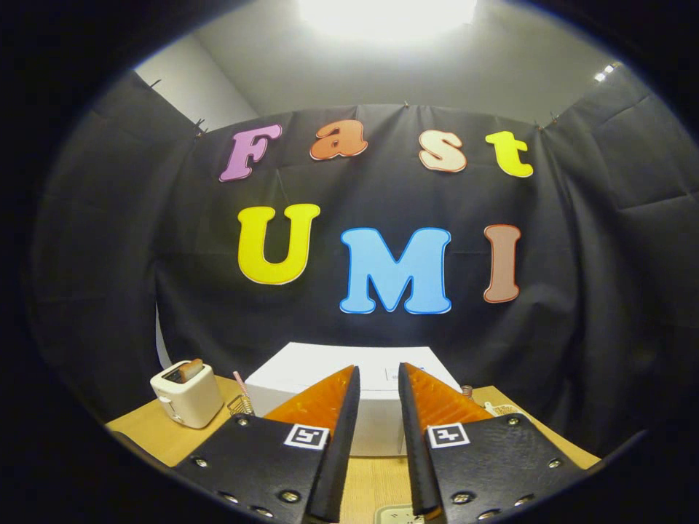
Question: Can you tell how far the white microwave @ (317, 367) is from the camera?
Answer: 0.460 m.

Question: Compare the depth of the spot at (586, 253) and the spot at (186, 244); which is closer to the camera?
Answer: The spot at (586, 253).

Question: If you measured straight from the spot at (586, 253) to the white microwave @ (317, 367) with a ruler, what would you get?
Answer: 0.965 m.

Question: How far is the spot at (316, 129) from where the picture was taken?
Answer: 0.831 m.

Question: the depth at the spot at (369, 274)?
Answer: 0.691 m.

